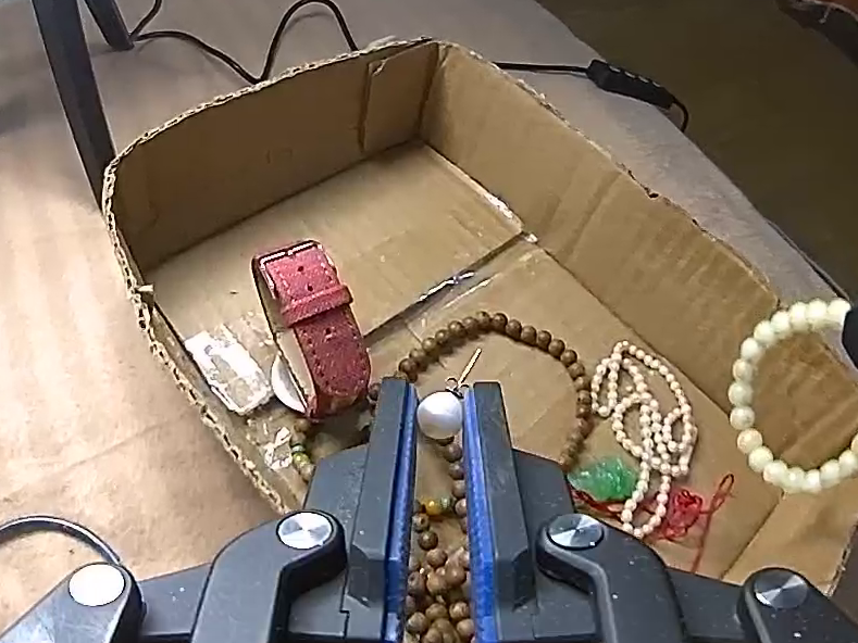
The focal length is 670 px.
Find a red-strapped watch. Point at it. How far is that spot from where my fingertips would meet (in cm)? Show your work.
Where the fingertips would meet: at (432, 404), depth ≈ 13.1 cm
Red-strapped watch: at (301, 292), depth ≈ 19.0 cm
Forward = object depth - fingertip depth = 19.0 - 13.1 = 5.9 cm
Right of the fingertips ≈ -3.8 cm
Down from the fingertips ≈ -1.7 cm
Distance = sqrt(forward^2 + right^2 + down^2) = sqrt(5.9^2 + (-3.8)^2 + (-1.7)^2) = 7.2 cm
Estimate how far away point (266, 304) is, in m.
0.22
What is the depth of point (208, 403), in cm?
17.3
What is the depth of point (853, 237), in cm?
88.9
